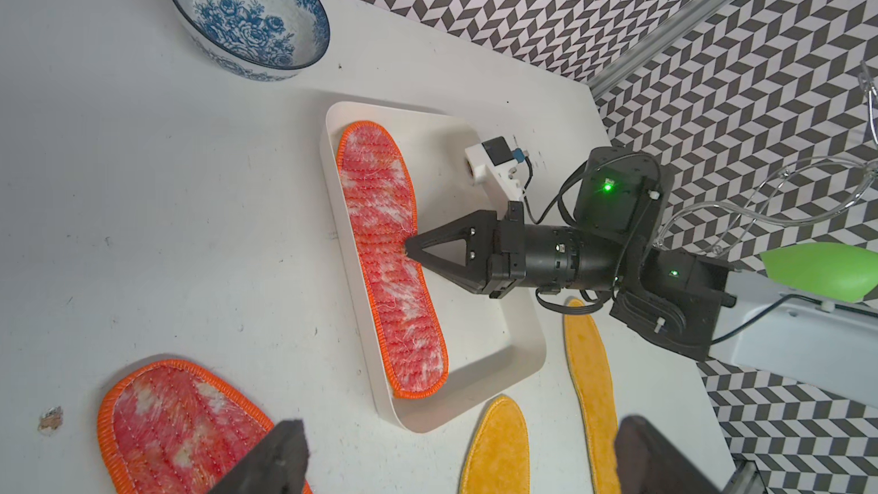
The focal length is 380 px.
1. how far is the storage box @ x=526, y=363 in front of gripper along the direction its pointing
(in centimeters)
22.4 centimeters
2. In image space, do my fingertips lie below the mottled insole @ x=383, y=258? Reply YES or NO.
YES
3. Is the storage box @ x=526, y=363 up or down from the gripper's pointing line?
down
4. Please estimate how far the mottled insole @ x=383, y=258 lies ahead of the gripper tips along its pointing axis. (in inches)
9.2 inches
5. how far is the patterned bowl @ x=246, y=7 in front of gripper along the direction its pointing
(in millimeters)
343 millimeters
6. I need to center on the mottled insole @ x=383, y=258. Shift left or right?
left
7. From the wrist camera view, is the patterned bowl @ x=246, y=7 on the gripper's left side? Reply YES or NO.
YES
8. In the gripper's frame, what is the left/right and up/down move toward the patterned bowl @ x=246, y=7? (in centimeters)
left 18.3 centimeters and up 8.2 centimeters
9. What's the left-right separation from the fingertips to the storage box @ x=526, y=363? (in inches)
right 3.6 inches
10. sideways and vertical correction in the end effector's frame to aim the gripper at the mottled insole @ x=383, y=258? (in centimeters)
left 5.0 centimeters and down 11.3 centimeters
